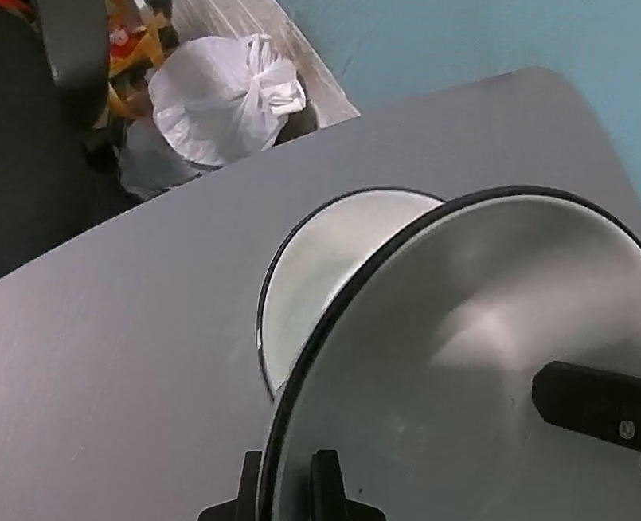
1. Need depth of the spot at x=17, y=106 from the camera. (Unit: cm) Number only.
41.7
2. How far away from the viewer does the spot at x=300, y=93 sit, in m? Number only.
0.602
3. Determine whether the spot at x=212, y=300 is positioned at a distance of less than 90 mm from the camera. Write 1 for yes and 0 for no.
0
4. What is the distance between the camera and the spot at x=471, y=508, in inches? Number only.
5.1
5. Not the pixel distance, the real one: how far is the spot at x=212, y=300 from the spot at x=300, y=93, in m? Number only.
0.457
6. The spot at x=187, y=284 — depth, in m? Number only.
0.208
